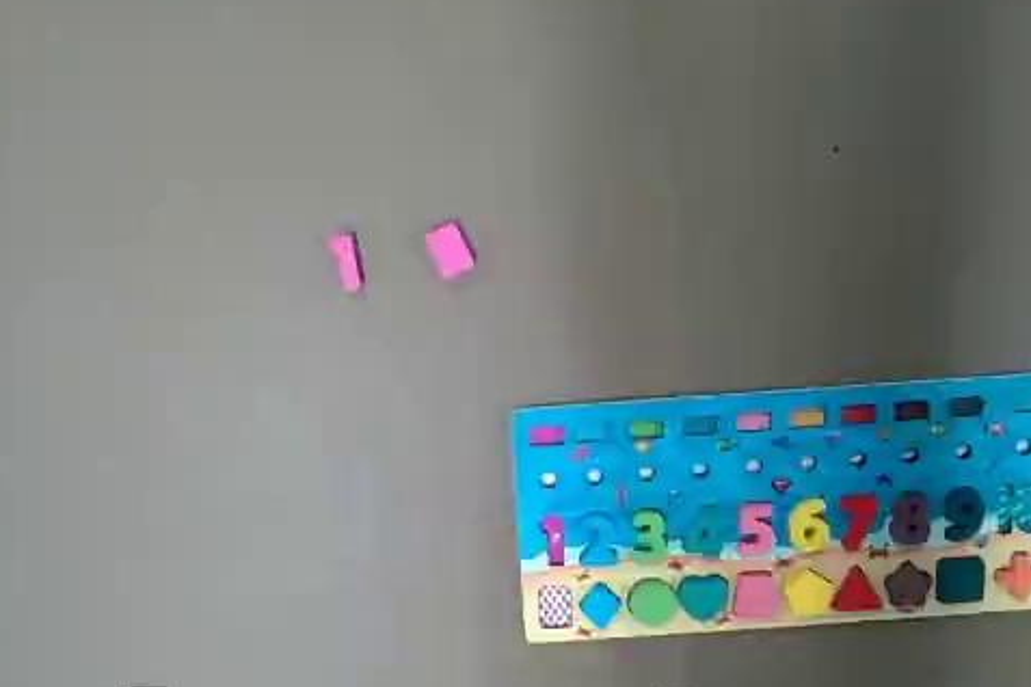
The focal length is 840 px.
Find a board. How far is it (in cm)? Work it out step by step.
Location: (828, 506)
Edge pixels: (822, 390), (838, 620)
Apparent size = √((838 − 822)² + (620 − 390)²) = 231 px
True size ≈ 17.5 cm
Depth = focal length × true size / apparent size = 840 × 17.5 / 231 = 63.6 cm
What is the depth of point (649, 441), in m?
0.599
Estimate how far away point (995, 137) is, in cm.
55.7
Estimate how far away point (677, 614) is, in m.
0.623
